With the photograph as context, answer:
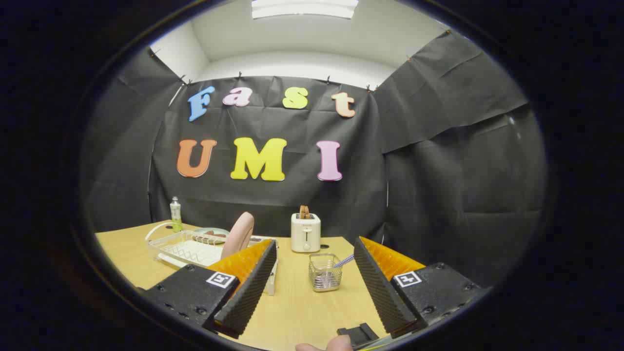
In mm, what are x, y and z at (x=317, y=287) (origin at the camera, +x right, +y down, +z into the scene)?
(3, 295, 289)

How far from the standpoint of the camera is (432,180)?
65.2cm

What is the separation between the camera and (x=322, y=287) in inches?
11.48

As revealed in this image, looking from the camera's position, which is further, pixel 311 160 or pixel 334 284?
pixel 311 160

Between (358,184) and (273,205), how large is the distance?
571mm

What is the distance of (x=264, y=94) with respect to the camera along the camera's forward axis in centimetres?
100.1

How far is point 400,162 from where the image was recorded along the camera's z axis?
908mm

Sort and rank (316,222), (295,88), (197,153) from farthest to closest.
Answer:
(295,88), (197,153), (316,222)

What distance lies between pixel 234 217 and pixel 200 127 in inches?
30.97

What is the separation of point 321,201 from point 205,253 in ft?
2.411

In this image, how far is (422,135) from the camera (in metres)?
0.713

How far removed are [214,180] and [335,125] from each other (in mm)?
948

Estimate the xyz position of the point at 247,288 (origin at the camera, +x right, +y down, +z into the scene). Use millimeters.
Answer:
(-40, 73, 62)

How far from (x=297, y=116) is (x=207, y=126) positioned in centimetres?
67.7

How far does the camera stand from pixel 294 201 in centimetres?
93.6

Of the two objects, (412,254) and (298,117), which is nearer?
(412,254)

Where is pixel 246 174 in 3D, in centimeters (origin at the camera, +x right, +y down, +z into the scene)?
(-43.3, -3.5, 90.5)

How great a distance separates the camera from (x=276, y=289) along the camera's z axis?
28.3cm

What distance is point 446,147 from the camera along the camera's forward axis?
554 mm

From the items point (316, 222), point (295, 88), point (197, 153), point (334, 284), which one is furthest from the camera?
point (295, 88)

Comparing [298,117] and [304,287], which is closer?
[304,287]

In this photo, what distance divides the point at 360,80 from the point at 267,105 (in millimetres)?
965

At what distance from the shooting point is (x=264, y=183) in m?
0.918
